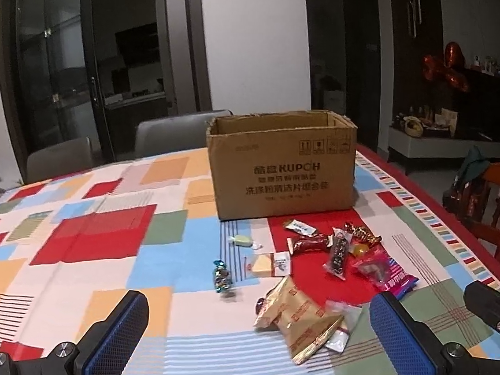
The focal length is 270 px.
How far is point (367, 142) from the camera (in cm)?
310.3
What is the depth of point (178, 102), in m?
1.651
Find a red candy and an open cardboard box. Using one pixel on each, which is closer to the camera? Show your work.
Red candy: at (309, 243), depth ~ 37.1 cm
Open cardboard box: at (282, 165), depth ~ 40.9 cm
Comparison: 37.1 < 40.9
Closer to the camera: red candy
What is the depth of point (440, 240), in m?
0.365
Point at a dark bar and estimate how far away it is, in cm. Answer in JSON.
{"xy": [339, 254], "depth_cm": 34.2}
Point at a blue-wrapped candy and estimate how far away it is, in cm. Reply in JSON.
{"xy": [223, 278], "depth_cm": 32.1}
